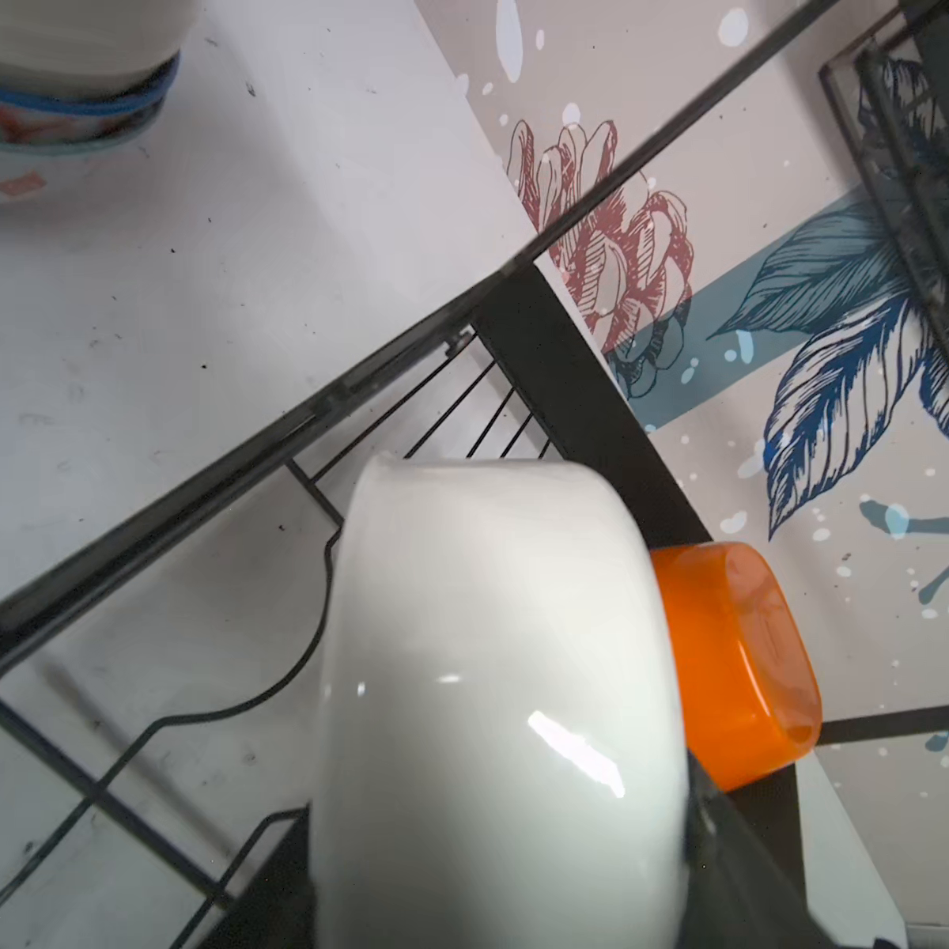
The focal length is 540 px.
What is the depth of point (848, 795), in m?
0.547
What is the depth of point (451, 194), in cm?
39.1
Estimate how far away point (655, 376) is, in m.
0.521
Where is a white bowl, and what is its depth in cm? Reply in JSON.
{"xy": [502, 788], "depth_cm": 6.6}
